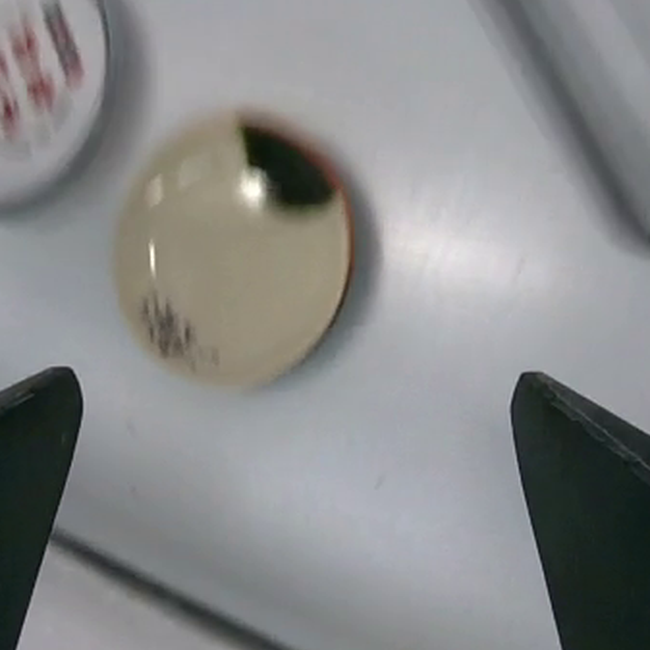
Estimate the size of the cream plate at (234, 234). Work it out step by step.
True span ≈ 16.0 cm
Edge pixels: (157, 355), (312, 149)
Apparent span = √((312 - 157)² + (355 - 149)²) = 258 px
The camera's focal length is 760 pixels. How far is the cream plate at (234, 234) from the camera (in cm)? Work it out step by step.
Distance from the camera = focal length × true span / apparent span = 760 × 16.0 / 258 = 47.1 cm
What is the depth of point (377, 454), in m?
0.423
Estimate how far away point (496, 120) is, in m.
0.413
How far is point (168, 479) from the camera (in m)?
0.472
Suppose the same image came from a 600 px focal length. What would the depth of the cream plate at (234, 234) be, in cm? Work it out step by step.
Distance from the camera = focal length × true span / apparent span = 600 × 16.0 / 258 = 37.2 cm
